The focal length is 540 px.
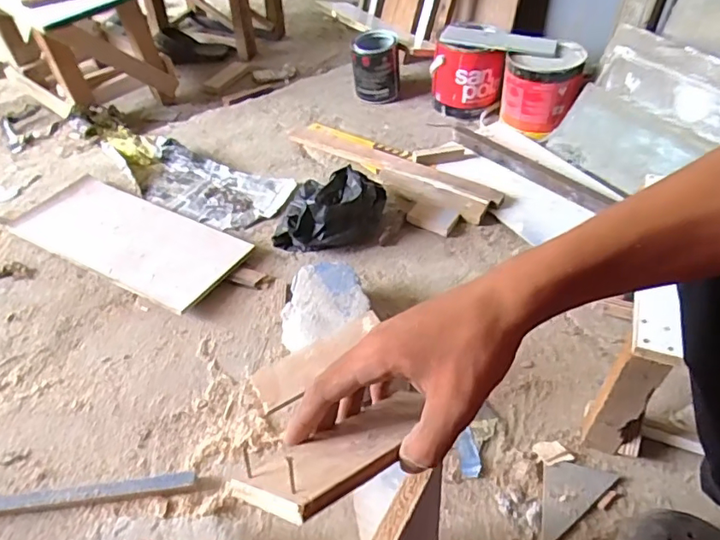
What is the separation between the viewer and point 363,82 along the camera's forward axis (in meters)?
1.219

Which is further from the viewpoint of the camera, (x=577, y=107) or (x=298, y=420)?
(x=577, y=107)

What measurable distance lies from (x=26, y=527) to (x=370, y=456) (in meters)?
0.520

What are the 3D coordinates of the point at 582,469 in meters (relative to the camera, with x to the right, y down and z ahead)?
(0.265, 0.237, 0.645)

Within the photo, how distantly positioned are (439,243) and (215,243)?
374mm

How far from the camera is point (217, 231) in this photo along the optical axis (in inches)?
36.39

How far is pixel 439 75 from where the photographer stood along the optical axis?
1.142 m

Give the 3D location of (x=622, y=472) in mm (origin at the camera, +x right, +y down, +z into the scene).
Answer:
(313, 242, 647)

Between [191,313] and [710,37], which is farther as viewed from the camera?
[710,37]

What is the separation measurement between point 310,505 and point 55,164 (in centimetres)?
109.9

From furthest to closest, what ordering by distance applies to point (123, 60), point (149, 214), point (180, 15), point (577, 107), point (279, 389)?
point (180, 15) > point (123, 60) > point (577, 107) > point (149, 214) > point (279, 389)

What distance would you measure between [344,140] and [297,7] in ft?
2.598

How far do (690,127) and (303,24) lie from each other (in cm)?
117.9

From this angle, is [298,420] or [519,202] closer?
[298,420]

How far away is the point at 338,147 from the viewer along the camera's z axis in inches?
43.23

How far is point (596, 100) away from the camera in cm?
105.7

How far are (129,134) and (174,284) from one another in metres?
0.424

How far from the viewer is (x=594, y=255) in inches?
11.54

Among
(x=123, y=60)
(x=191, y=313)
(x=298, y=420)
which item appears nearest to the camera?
(x=298, y=420)

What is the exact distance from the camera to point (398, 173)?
3.330ft

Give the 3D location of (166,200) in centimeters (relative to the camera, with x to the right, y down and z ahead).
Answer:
(-35.8, -12.9, 100.8)

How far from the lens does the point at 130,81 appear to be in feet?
3.950

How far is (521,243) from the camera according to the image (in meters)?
0.931
